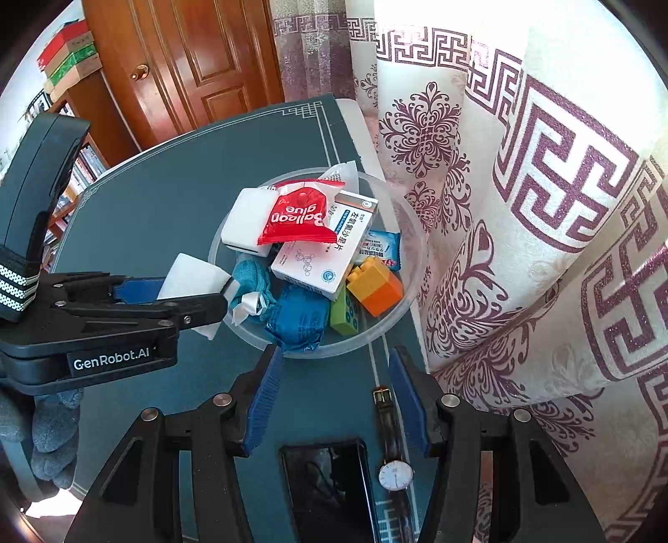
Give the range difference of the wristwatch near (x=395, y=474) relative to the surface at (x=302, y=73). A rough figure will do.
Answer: -256 mm
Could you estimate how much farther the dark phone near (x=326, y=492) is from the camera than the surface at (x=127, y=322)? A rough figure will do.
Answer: 88 mm
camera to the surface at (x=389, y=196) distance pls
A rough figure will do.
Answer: 272 mm
